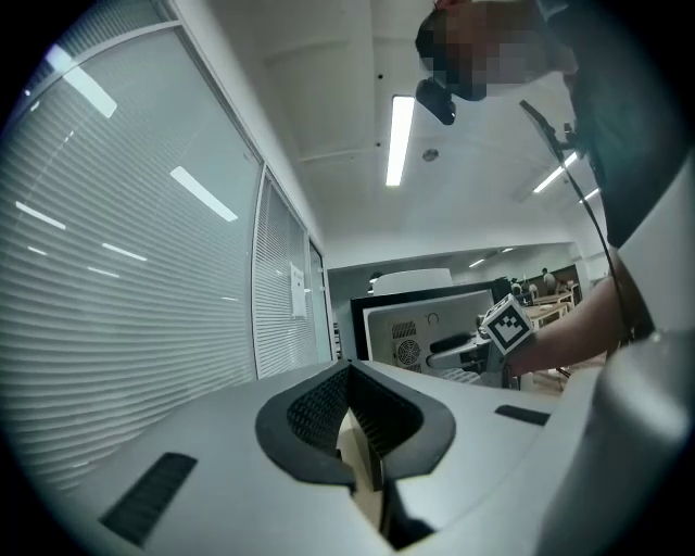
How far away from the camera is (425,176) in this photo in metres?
2.565

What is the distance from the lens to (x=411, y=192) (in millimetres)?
2919

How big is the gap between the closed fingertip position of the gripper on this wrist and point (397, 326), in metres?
0.461

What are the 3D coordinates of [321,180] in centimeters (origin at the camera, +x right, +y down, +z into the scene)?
(-42.9, -171.1, 252.2)

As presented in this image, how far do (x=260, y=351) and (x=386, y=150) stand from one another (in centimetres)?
288.9

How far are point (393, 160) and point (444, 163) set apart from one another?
4.807 feet

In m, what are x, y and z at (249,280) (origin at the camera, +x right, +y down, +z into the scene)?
(-0.538, -0.004, 0.826)

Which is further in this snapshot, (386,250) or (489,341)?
(386,250)

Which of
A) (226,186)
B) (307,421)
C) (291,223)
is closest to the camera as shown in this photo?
(307,421)

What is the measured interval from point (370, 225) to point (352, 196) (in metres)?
0.669

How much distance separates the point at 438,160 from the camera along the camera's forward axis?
2.233 metres

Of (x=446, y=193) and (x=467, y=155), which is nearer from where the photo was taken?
(x=467, y=155)

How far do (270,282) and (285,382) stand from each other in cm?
110.4

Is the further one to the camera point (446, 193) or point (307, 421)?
point (446, 193)

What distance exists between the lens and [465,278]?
3.669 metres

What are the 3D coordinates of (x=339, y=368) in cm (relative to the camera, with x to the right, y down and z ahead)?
(-0.5, 5.5, 9.6)

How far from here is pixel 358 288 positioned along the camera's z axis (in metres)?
3.739

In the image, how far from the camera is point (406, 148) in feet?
4.851

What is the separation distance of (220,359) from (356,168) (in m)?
2.901

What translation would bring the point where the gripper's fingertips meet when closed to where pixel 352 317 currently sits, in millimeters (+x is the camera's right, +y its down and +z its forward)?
(2, 15, 196)

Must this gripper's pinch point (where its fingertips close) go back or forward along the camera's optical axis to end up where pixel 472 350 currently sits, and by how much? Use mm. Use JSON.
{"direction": "forward", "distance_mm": 129}

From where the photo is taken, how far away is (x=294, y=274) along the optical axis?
4.935ft

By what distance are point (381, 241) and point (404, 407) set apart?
3.153m

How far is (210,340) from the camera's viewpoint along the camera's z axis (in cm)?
50.8

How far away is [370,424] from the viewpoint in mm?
79

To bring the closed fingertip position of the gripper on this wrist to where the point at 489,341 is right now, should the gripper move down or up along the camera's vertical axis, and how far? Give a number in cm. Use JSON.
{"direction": "down", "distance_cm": 5.1}

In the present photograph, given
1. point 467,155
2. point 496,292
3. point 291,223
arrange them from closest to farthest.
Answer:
1. point 496,292
2. point 291,223
3. point 467,155
